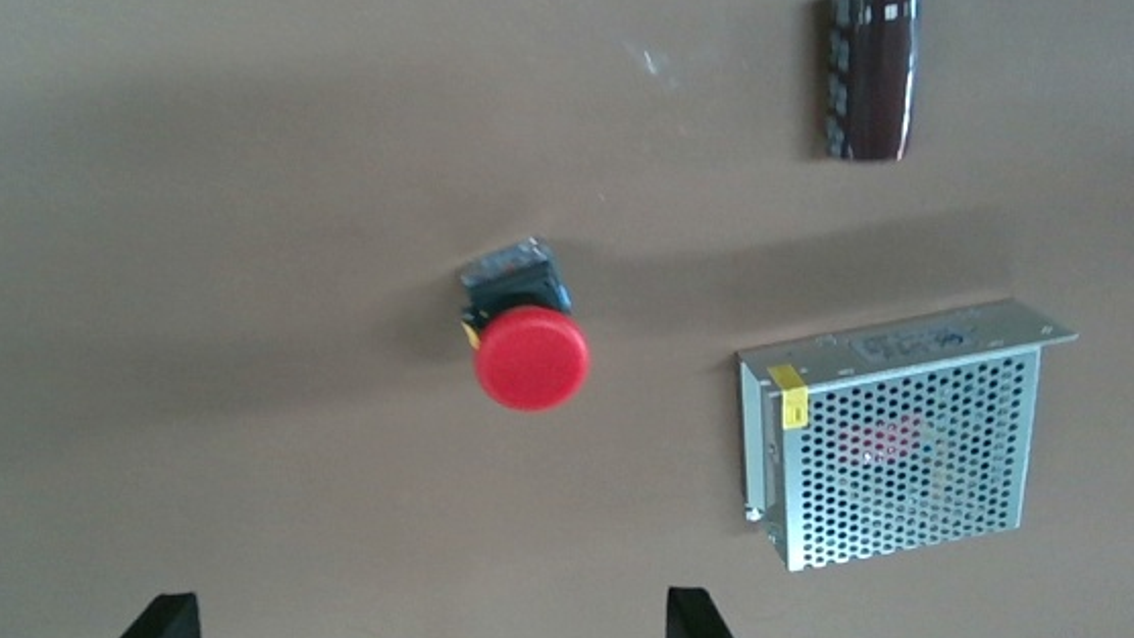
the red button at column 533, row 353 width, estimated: 3.8 centimeters
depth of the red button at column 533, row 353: 26.4 centimeters
